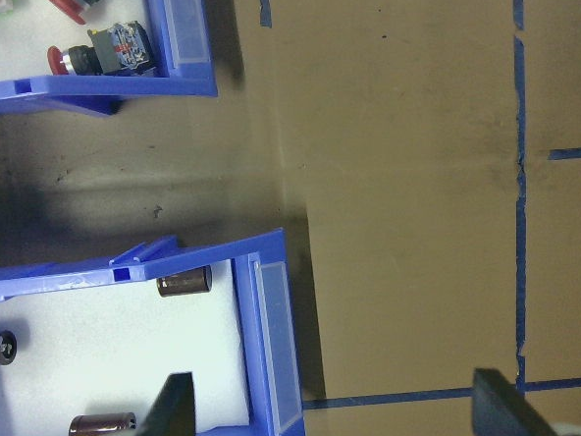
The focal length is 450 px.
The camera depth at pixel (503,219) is 445 mm.
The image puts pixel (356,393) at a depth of 464 mm.
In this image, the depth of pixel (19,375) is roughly 426 mm.
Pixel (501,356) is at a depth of 462 mm.
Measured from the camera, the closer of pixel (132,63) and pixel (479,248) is pixel (132,63).
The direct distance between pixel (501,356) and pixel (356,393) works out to 153 mm.
